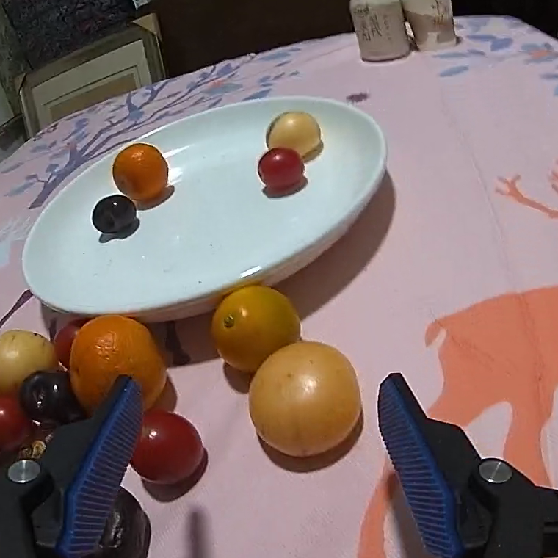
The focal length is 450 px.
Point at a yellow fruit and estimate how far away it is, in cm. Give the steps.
Pixel: (252, 321)
Edge pixels: (217, 350), (288, 299)
Apparent size = sqrt((288 - 217)^2 + (350 - 299)^2) = 87 px
True size: about 3.6 cm
Depth = focal length * true size / apparent size = 450 * 3.6 / 87 = 18.6 cm
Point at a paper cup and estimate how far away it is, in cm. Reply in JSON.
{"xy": [424, 0], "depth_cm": 45.1}
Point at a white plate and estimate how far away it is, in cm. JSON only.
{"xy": [216, 235], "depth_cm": 28.4}
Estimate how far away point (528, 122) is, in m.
0.293
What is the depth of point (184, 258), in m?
0.273
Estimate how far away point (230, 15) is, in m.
1.275
